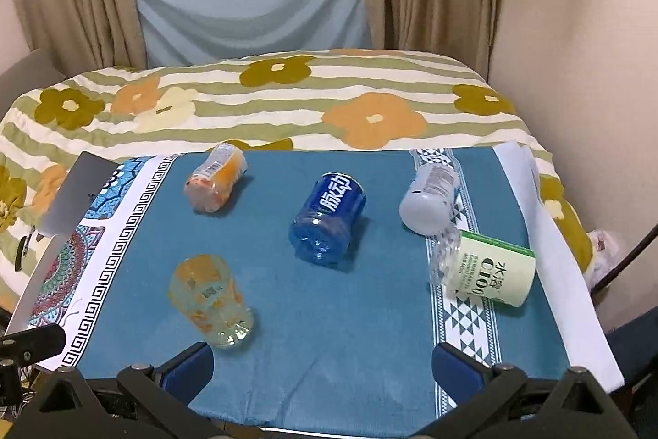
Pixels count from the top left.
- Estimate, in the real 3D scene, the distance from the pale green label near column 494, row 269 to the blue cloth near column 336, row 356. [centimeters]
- 17.4 cm
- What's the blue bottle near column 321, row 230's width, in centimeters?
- 5.6 cm
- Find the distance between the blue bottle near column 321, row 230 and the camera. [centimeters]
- 34.2 cm
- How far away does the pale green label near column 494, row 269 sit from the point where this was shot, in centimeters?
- 29.7 cm
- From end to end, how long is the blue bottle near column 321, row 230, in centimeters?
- 10.5 cm
